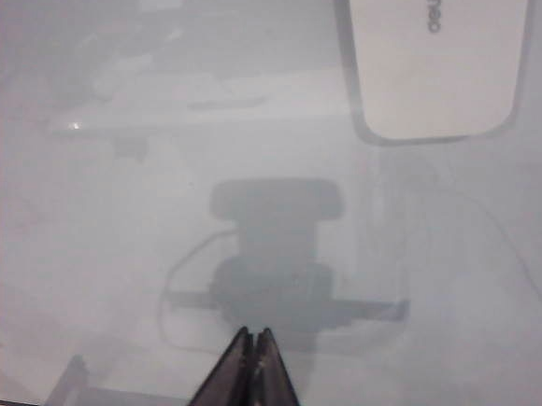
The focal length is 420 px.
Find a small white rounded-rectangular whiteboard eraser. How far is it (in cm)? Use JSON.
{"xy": [437, 23], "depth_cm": 16.8}
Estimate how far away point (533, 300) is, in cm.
26.5
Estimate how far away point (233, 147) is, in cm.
23.6
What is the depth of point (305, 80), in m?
0.207
